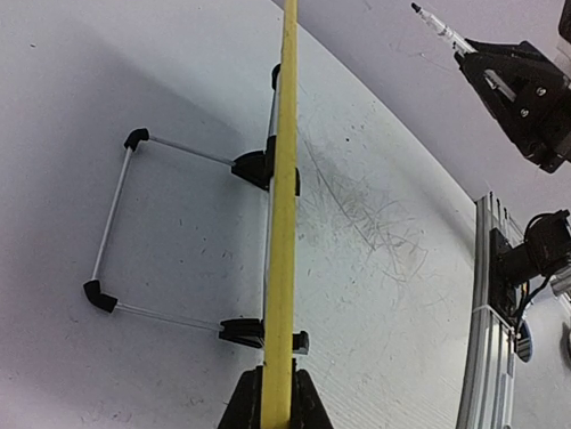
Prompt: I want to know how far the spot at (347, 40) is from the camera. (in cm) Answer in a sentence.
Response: The camera sees the spot at (347, 40) at a depth of 65.0 centimeters.

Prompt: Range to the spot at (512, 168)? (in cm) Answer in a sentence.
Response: The spot at (512, 168) appears at a camera distance of 65.5 centimeters.

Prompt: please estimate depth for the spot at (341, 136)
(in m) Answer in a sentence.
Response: In this image, the depth of the spot at (341, 136) is roughly 0.520 meters.

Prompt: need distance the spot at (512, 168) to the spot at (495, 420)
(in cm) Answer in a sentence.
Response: The 3D distance between the spot at (512, 168) and the spot at (495, 420) comes to 46.6 centimeters.

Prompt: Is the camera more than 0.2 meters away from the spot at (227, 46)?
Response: Yes.

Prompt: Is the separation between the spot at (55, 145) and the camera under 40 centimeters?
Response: Yes.

